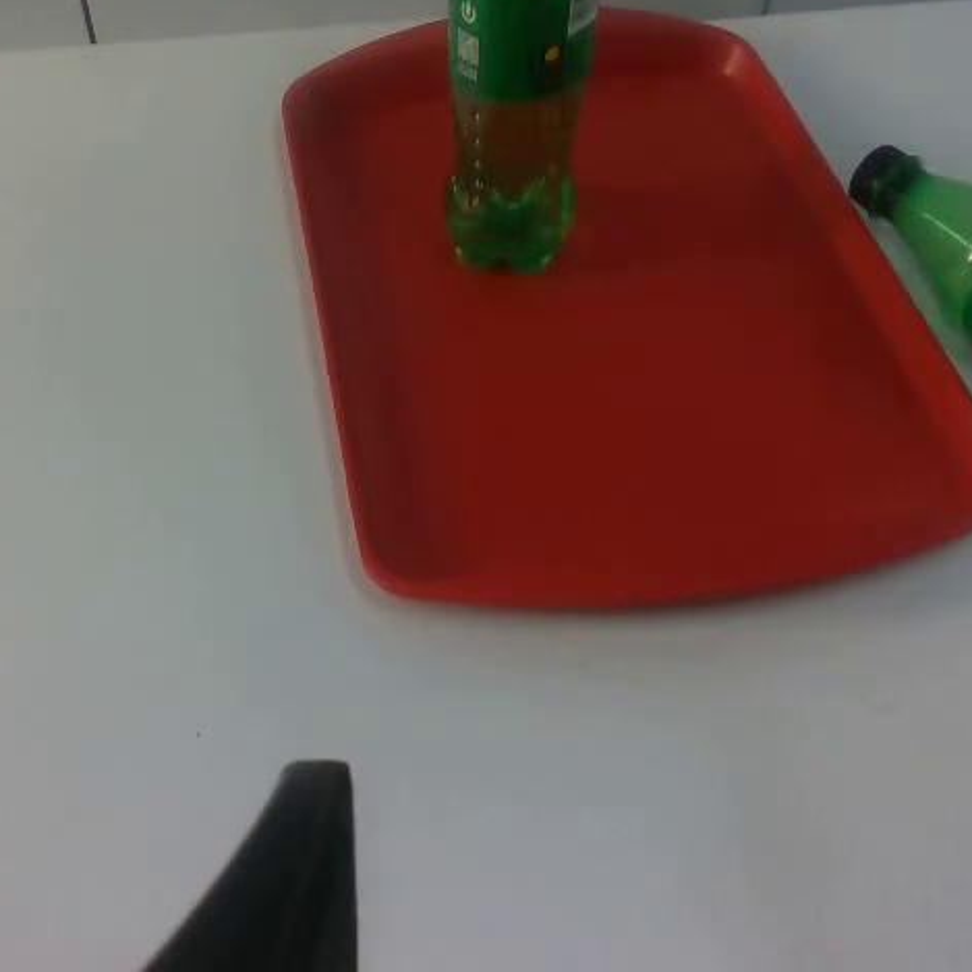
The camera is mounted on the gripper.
**Question:** Please work out how wide the black cap near (888, 168) is. I need it in m.
**Answer:** 0.024 meters

**Question:** Next, the distance between the black cap near (888, 168) and the red tray near (718, 407). I need it in m.
**Answer:** Straight line: 0.145 meters.

**Question:** Please report the distance between the lens and the black cap near (888, 168). I need it in m.
**Answer:** That's 0.574 meters.

